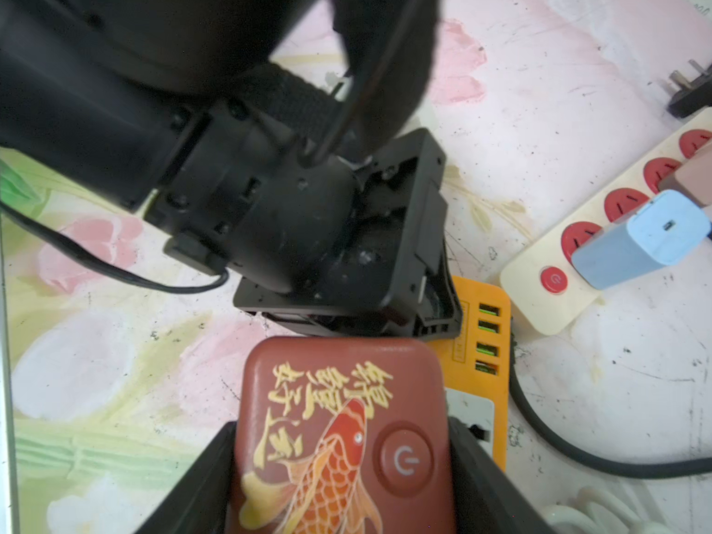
Question: Quick one: depth of the plug located at (701, 92) in cm? Reply in plain English.
Answer: It's 28.3 centimeters away.

Question: Does the orange socket located at (481, 343) sit beyond the 33 centimeters mark from the camera?
Answer: nope

Question: When you look at this picture and think about how far things are from the camera, which would you say is nearer, the spot at pixel (494, 525) or the blue adapter located at (638, 242)? Reply in plain English.
Answer: Pretty sure it's the spot at pixel (494, 525).

Question: Along the viewing direction, how far away is the spot at pixel (411, 514) in cm? Reply in plain English.
Answer: 7.6 centimeters from the camera.

Question: Tell which is farther away: the spot at pixel (360, 381) or the spot at pixel (208, 417). Reply in plain English.
Answer: the spot at pixel (208, 417)

Question: Tell me the distance from the viewpoint to the spot at pixel (672, 509). (Unit: cm) Reply in plain English.
Answer: About 19.6 centimeters from the camera.

